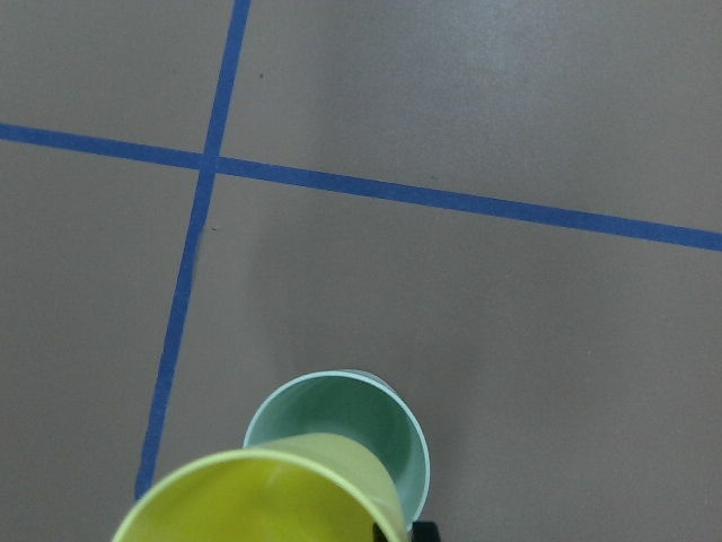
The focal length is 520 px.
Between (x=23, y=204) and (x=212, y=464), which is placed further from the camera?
(x=23, y=204)

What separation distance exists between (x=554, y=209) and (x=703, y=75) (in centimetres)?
11.3

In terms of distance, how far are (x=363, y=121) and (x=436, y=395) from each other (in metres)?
0.162

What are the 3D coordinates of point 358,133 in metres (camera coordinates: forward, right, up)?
(0.303, -0.002, 0.079)

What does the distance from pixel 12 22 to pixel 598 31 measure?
0.354 metres

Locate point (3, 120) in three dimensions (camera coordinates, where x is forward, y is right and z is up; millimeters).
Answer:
(318, -219, 91)

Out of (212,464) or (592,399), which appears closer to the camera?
(212,464)

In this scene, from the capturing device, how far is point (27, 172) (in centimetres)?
31.5

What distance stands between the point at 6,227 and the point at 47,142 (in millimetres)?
57

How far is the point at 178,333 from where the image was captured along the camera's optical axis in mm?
302

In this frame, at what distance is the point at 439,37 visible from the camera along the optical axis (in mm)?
303

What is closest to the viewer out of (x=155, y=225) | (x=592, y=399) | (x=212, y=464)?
(x=212, y=464)

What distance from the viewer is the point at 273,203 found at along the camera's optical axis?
30.3 cm

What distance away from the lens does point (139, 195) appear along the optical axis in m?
0.309

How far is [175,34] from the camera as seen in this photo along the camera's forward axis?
314 millimetres

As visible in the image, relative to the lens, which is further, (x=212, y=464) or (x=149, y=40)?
(x=149, y=40)

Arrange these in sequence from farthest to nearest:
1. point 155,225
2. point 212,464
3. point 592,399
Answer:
1. point 155,225
2. point 592,399
3. point 212,464

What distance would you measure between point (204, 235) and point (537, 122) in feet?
0.664

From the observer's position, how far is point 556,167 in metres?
0.294

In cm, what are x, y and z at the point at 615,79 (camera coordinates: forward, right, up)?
(29.5, 14.4, 10.7)

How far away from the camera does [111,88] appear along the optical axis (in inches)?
12.39

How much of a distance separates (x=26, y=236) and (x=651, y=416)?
0.373 metres

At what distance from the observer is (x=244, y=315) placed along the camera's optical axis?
300 mm
